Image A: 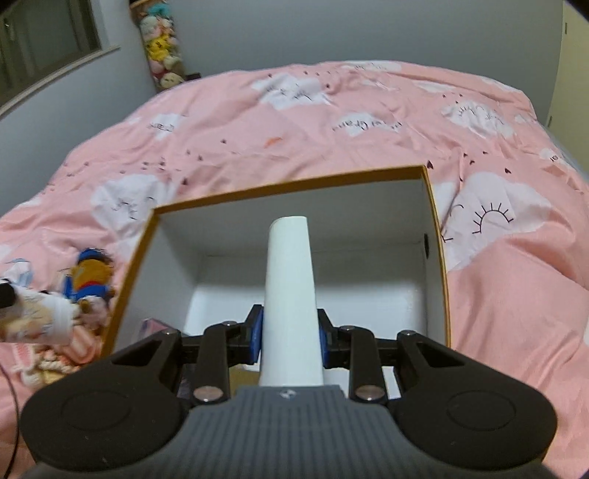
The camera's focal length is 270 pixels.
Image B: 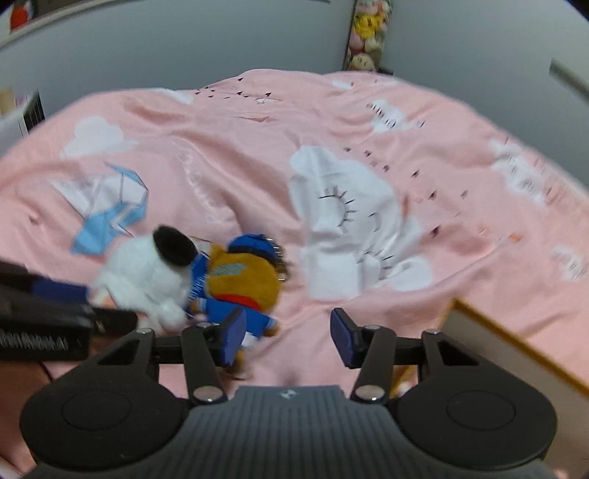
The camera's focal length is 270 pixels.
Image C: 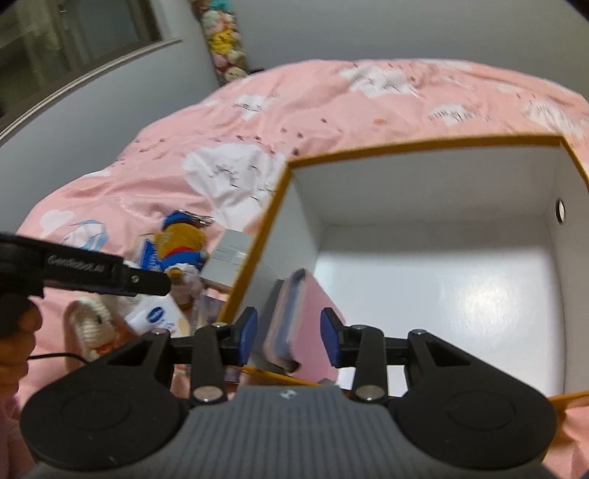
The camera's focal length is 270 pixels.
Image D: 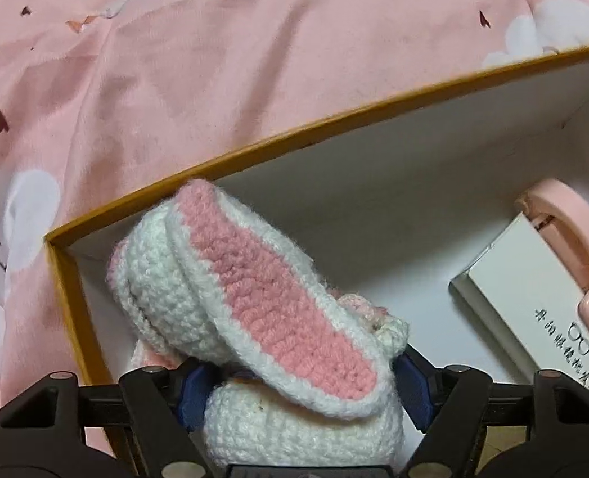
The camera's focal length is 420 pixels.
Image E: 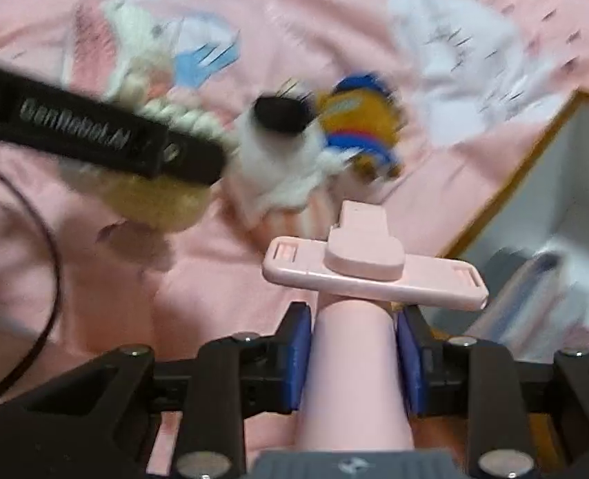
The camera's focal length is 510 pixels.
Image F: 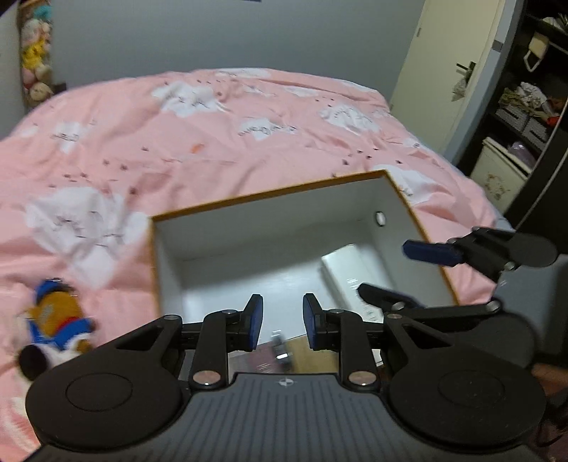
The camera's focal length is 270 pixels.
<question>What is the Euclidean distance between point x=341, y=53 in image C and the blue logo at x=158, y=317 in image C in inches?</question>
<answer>81.7 inches</answer>
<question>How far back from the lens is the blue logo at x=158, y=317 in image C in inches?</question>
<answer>10.4 inches</answer>
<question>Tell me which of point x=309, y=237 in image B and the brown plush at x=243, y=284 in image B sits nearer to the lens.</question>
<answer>the brown plush at x=243, y=284 in image B</answer>
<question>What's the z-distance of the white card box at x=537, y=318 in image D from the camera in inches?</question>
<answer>7.7 inches</answer>
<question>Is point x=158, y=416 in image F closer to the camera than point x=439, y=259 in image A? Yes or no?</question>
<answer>yes</answer>
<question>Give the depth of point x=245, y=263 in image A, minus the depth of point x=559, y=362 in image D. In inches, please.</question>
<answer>6.7 inches</answer>
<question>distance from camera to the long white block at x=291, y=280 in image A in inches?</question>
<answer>5.2 inches</answer>
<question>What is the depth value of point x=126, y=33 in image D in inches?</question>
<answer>8.9 inches</answer>
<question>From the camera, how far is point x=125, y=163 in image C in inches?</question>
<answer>26.0 inches</answer>
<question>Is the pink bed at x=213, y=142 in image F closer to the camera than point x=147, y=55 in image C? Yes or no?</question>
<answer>yes</answer>
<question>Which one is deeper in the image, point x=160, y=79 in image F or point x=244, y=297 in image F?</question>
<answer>point x=160, y=79 in image F</answer>
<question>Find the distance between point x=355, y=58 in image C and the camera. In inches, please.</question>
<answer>63.7 inches</answer>
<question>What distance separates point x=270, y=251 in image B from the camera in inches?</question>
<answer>10.4 inches</answer>
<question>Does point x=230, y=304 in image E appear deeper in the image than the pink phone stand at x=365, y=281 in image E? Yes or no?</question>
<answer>yes</answer>
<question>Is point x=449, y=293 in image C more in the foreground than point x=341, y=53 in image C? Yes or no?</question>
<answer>yes</answer>
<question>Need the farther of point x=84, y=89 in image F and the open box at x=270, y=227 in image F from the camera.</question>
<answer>point x=84, y=89 in image F</answer>
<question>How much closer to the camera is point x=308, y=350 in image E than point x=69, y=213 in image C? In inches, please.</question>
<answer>11.9 inches</answer>
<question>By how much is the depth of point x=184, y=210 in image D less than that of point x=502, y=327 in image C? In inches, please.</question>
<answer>3.4 inches</answer>
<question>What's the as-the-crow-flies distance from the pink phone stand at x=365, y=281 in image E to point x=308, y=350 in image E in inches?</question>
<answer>1.0 inches</answer>
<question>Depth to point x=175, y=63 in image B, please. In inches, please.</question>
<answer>41.1 inches</answer>
